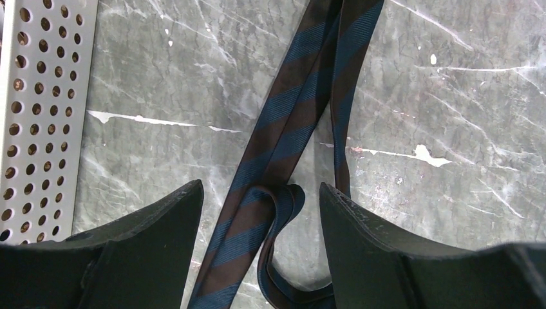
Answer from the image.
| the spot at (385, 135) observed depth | 243 millimeters |
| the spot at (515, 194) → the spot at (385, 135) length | 126 millimeters |
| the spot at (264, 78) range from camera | 243 millimeters |
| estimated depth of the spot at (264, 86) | 244 millimeters |
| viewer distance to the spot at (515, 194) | 242 millimeters |
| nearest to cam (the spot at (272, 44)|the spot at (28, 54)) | the spot at (28, 54) |
